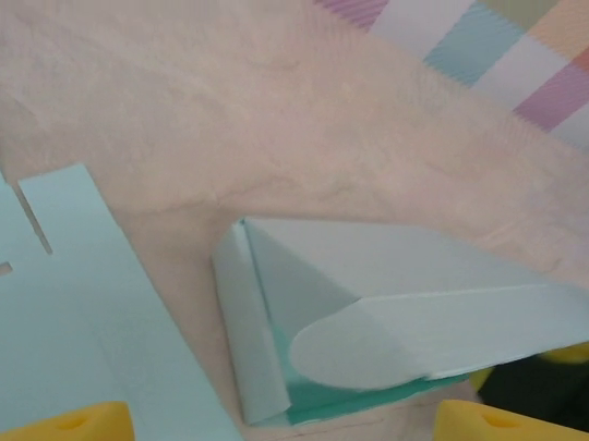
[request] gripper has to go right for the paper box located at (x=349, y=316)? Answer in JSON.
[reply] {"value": true}
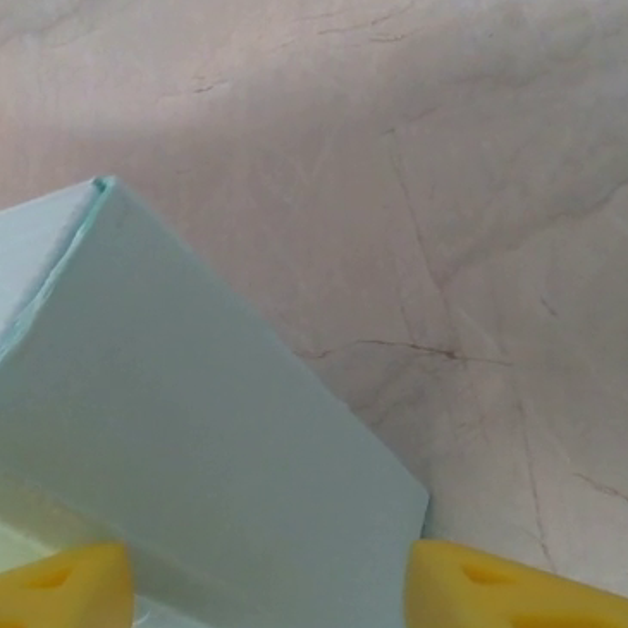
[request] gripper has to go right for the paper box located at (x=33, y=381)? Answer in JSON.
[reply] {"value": false}
